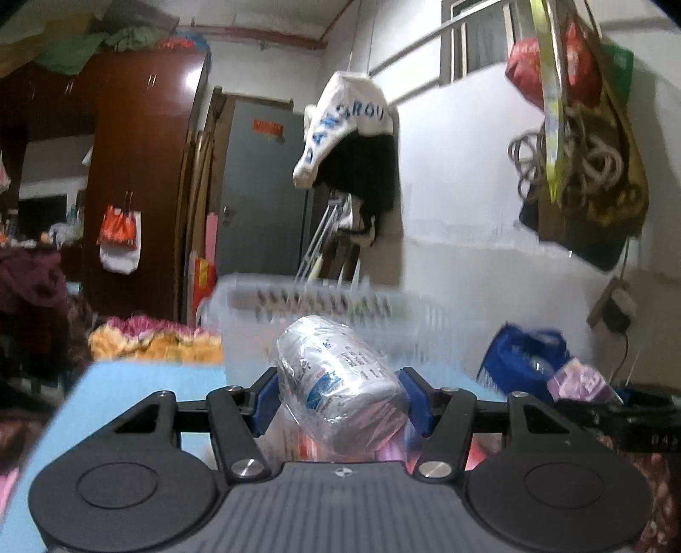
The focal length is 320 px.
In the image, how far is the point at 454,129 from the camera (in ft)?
3.376

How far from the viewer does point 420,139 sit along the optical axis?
123.1cm

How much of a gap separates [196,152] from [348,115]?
5.693 ft

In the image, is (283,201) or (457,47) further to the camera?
(283,201)

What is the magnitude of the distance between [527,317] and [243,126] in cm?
257.1

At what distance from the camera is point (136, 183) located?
6.056 feet

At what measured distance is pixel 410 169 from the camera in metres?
1.303

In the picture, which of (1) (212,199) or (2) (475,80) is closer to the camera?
(2) (475,80)

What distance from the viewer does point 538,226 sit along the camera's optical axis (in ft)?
1.814

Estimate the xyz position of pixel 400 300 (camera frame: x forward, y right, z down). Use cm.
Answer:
(46.8, 9.0, -0.1)

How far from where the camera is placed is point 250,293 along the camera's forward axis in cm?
40.8

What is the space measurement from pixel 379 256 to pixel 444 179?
550mm

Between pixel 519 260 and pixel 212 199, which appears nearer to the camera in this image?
pixel 519 260

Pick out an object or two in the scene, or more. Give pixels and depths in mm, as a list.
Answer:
- blue tabletop (141, 379): 338 mm

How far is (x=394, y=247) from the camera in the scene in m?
1.424

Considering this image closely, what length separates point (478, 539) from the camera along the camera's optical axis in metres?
0.040

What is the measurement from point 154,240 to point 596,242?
243.9 cm

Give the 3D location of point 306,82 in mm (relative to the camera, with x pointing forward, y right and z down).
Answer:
(2577, -335, -2164)
